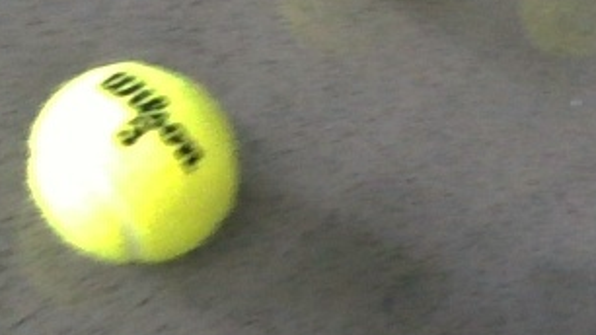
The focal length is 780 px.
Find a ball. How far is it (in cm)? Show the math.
Position in the image: (133, 170)
Edges: (28, 162), (236, 162)
Apparent size = 236 − 28 = 208 px
Physical size ≈ 6.7 cm
Distance = focal length × physical size / apparent size = 780 × 6.7 / 208 = 25.1 cm
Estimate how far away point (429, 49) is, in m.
0.404
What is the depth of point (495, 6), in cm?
44.6
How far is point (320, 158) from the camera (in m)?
0.346
